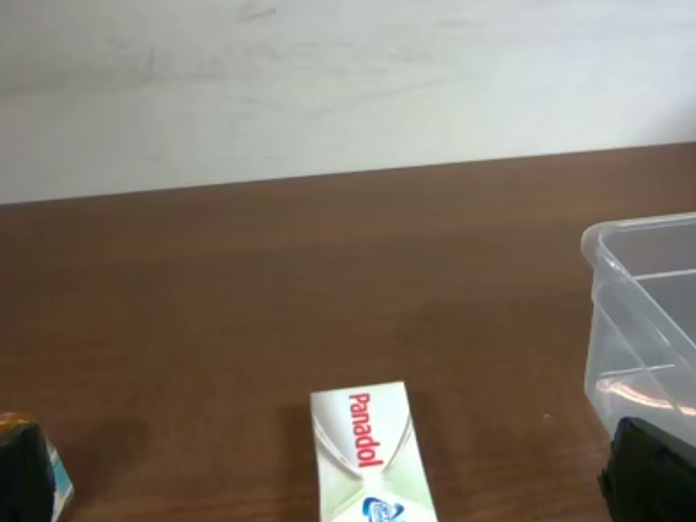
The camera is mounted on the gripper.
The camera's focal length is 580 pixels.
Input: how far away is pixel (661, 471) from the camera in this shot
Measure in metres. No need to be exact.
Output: ~0.08 m
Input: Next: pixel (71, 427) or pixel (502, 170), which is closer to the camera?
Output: pixel (71, 427)
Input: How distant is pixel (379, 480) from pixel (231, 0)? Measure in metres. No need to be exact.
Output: ~0.45 m
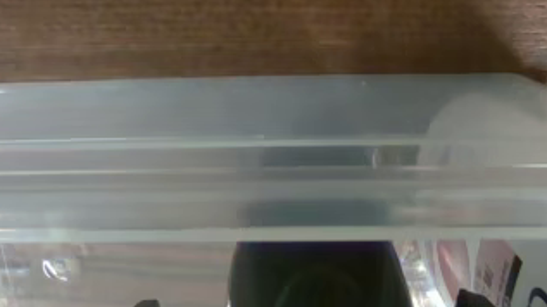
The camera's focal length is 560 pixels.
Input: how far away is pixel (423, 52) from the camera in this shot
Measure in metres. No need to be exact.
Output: ~0.15 m
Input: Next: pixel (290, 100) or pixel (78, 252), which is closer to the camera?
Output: pixel (290, 100)
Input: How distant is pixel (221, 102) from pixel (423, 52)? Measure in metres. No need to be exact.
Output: ~0.06 m
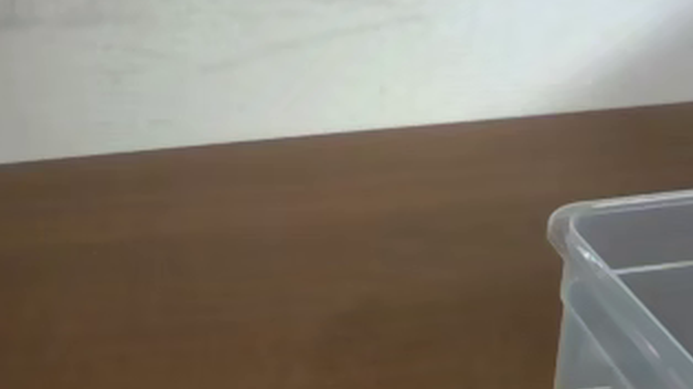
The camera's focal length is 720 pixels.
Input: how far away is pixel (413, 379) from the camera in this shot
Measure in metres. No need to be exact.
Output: ~0.36 m
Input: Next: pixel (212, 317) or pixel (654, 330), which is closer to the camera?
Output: pixel (654, 330)
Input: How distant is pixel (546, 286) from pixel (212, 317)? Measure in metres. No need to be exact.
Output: ~0.19 m
